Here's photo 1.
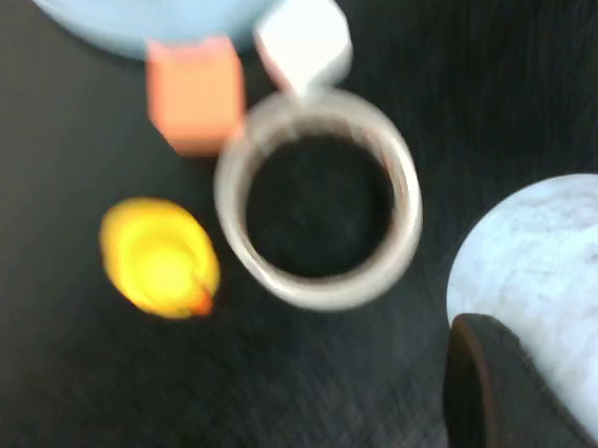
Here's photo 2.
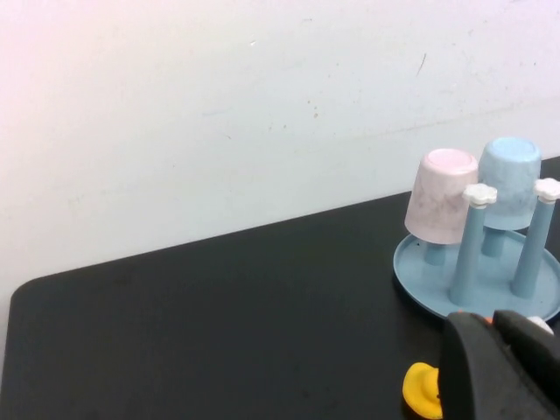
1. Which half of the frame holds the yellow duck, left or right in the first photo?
Left
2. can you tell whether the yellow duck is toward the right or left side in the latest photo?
Right
